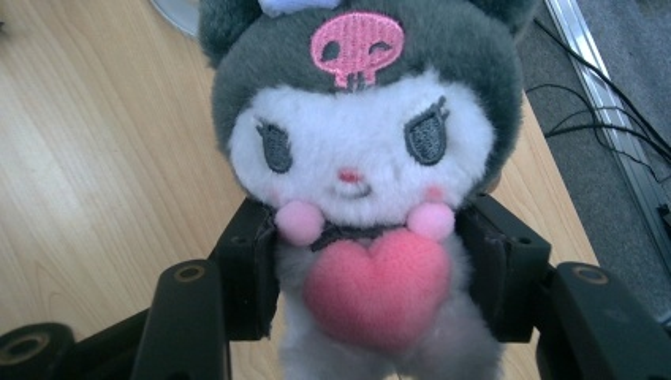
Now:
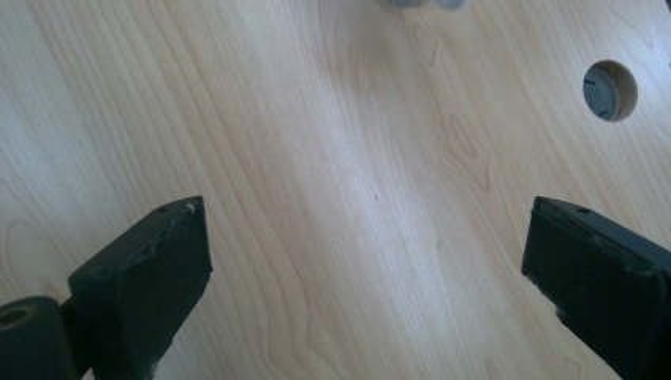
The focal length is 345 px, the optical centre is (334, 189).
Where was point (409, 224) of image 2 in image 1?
hidden
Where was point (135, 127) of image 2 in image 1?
[126, 226]
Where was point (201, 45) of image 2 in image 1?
[167, 164]
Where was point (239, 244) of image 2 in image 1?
hidden
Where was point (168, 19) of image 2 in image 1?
[143, 148]
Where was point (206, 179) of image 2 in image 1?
[176, 258]
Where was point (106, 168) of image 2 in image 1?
[109, 255]
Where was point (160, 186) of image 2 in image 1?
[145, 264]
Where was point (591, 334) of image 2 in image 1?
on the gripper
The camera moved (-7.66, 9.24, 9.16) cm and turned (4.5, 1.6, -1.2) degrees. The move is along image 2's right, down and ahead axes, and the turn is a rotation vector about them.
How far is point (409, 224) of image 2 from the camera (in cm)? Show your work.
Match in image 1: hidden, so can't triangulate
Depth ≈ 23.7 cm
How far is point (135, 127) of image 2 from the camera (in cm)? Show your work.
Match in image 1: (126, 226)
Lens distortion: small
With the camera's turn undone = (126, 226) rotated by (-4.5, -1.6, 1.2) degrees = (109, 250)
Parallax in y = 250 − 127 = 123 px
Pixels from centre = 250 − 189 = 61 px
Depth = (focal length × move down − pixels from centre × move ahead) ÷ parallax = (345 × 9.24 − 61 × 9.16) ÷ 123 = (3187.8 − 558.76) ÷ 123 = 2629.04 ÷ 123 = 21.4 cm
